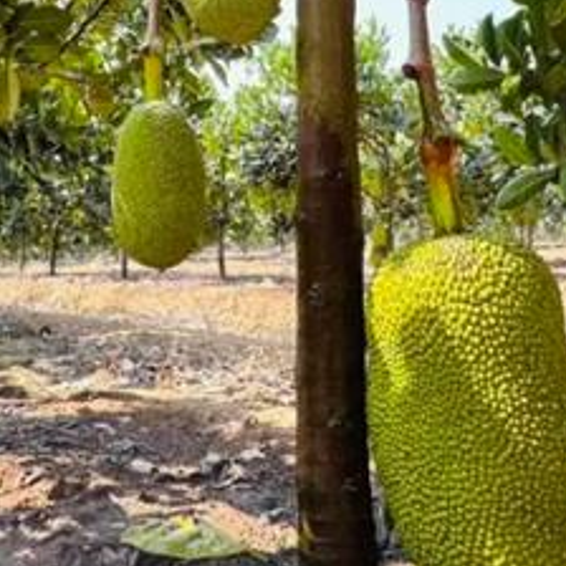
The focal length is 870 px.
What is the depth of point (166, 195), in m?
1.149
